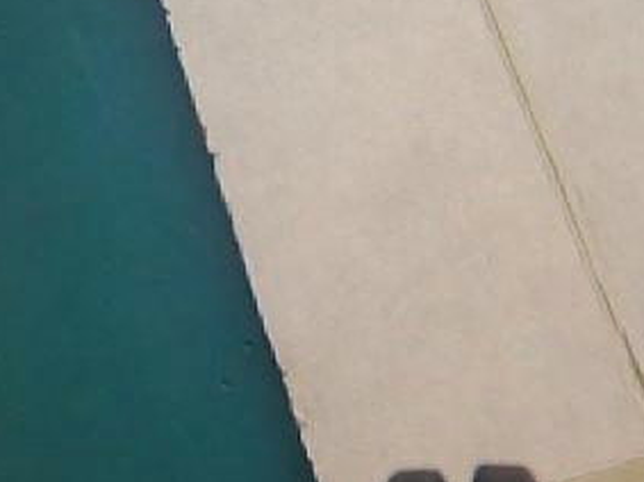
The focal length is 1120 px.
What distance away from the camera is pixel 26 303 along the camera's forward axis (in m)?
0.360

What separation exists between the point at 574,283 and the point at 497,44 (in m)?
0.084

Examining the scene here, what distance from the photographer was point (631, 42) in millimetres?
356

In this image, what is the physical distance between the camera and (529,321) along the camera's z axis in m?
0.337

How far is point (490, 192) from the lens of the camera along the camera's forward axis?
0.349 meters

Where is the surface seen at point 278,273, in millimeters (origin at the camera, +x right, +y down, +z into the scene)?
(-13, 10, 351)

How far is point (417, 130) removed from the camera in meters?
0.357

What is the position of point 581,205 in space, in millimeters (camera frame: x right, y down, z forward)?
(81, -11, 344)

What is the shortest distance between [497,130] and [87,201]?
0.131 m

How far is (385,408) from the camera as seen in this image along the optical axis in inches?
13.23

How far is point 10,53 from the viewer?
15.06 inches

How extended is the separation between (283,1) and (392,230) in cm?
8.7

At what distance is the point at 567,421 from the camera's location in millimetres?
327

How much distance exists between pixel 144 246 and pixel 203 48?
0.224 ft

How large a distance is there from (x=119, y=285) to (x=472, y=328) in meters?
0.110

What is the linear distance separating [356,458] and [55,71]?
0.522ft

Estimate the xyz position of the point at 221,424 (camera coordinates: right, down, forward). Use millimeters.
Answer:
(-30, 55, 342)

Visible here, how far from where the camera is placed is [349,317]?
345 mm
